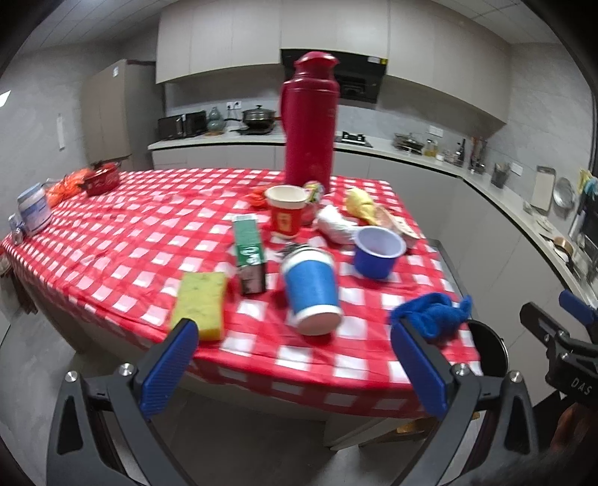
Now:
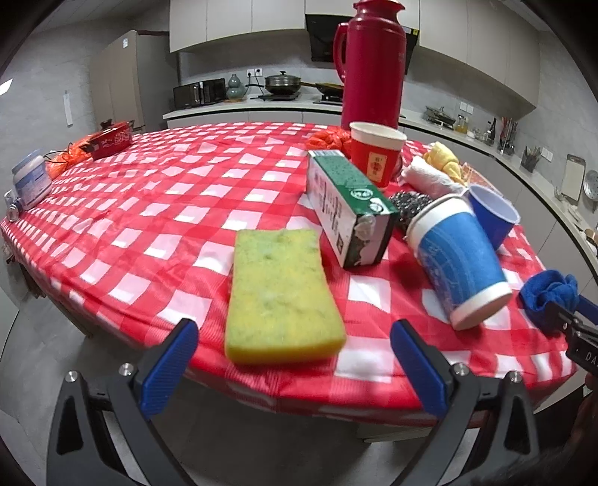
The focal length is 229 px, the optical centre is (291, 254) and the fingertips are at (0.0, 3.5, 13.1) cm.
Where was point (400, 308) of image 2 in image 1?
[267, 319]
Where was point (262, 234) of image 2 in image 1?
[196, 275]
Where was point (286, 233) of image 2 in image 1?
[208, 274]
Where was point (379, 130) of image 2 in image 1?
[287, 194]
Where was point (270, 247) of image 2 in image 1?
[198, 282]
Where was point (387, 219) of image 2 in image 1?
[259, 267]
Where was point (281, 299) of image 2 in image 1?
[196, 309]
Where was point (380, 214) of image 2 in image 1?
[253, 264]
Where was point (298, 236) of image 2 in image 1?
[214, 276]
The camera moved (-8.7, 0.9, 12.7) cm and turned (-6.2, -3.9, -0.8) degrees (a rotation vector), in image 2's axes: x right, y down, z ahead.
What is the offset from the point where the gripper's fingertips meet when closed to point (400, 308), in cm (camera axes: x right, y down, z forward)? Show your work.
Same point in image 1: (267, 319)
Lens distortion: too large to triangulate
Depth by eye ≈ 14.6 cm
Right of the camera ≈ 7.7 cm
Down from the camera ≈ 3.8 cm
From the fingertips = (right, down, depth) - fingertips = (7.7, 3.8, 14.6) - (0.0, 3.5, 13.1) = (7.7, 0.3, 1.5) cm
Would the fingertips close on that exact spot? no
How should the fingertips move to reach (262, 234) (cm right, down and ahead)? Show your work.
Same point in image 1: (196, 275)
Lens distortion: too large to triangulate
Depth by eye ≈ 17.2 cm
Right of the camera = (x - centre x) * depth / focal length = (262 - 291) * 17.2 / 229 = -2.2 cm
Down from the camera = (y - centre y) * depth / focal length = (234 - 254) * 17.2 / 229 = -1.5 cm
From the fingertips = (right, down, depth) - fingertips = (-2.2, -1.5, 17.2) - (0.0, 3.5, 13.1) = (-2.2, -5.0, 4.1) cm
Would the fingertips close on that exact spot? no
